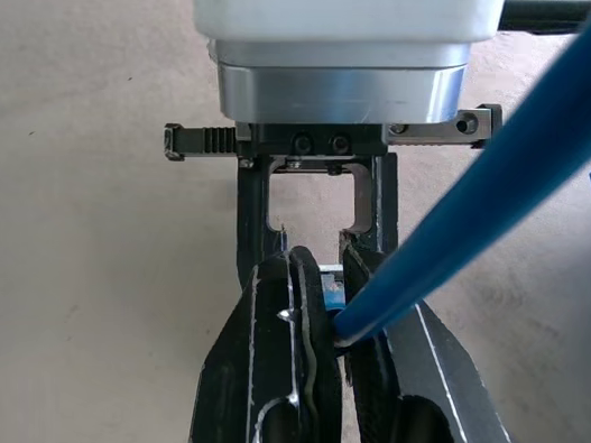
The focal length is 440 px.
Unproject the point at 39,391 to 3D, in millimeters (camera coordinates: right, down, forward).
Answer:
(-92, 61, 155)

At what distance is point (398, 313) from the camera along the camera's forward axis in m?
0.061

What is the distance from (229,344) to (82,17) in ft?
0.791

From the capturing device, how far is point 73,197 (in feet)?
0.621

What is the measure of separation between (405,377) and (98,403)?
0.133 m

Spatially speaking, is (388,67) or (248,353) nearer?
(248,353)

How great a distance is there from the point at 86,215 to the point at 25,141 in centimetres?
5.6

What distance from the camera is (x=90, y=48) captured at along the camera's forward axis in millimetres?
227

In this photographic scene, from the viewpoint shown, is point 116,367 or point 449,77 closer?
point 449,77

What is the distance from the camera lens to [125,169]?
19.4cm

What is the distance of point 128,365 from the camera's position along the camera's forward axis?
0.158 m

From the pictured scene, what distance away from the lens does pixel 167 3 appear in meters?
0.238

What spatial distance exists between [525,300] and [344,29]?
5.18 inches

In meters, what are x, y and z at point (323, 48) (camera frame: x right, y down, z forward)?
(0.005, -0.031, 0.080)

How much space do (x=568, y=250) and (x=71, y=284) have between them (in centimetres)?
19.2

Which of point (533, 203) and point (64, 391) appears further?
point (64, 391)

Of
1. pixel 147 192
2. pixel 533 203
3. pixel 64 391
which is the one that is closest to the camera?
pixel 533 203

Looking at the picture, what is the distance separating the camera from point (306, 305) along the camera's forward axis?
73mm

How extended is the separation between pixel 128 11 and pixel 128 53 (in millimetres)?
31

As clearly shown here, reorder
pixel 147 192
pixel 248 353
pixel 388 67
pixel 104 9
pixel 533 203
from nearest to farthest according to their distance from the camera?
1. pixel 533 203
2. pixel 248 353
3. pixel 388 67
4. pixel 147 192
5. pixel 104 9

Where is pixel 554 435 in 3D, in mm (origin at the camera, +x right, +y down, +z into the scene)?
(83, 69, 146)

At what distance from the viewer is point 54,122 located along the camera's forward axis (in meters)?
0.207

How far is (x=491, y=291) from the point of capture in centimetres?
16.6
